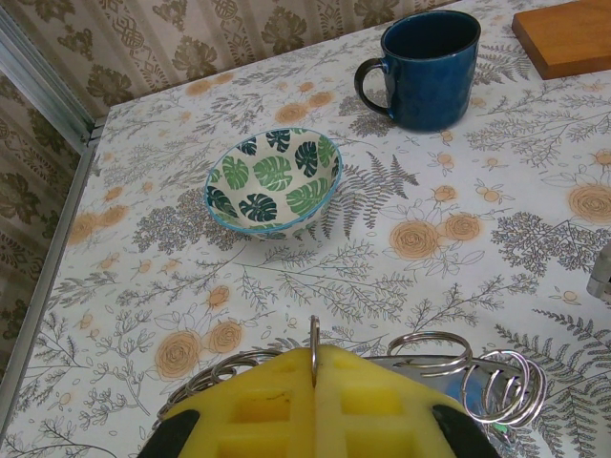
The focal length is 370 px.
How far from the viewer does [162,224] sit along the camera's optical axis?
1.294 feet

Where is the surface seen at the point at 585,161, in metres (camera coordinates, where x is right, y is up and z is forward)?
(0.243, 0.060, 0.323)

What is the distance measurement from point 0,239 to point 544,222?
0.56 meters

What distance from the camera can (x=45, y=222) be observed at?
49.3 centimetres

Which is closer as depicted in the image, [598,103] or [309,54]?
[598,103]

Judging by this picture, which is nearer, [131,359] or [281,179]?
[131,359]

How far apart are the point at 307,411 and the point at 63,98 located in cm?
66.2

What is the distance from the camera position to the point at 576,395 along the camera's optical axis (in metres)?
0.22

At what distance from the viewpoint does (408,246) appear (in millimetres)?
312

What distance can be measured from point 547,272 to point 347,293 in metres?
0.15

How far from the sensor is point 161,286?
34.5cm

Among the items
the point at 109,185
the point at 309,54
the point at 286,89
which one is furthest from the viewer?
the point at 309,54

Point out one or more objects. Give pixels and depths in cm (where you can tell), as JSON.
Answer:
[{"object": "leaf-patterned bowl", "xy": [274, 182], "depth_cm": 37.4}, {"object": "dark blue mug", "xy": [430, 67], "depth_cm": 32.2}, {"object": "keyring", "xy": [315, 336]}]

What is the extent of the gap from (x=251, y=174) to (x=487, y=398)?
0.27 m

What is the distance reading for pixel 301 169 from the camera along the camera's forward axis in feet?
1.21

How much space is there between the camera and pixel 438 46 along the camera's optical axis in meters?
0.38

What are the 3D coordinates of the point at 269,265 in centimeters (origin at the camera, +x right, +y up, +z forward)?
(-3.5, -3.2, 33.2)

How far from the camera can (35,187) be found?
1.627 feet
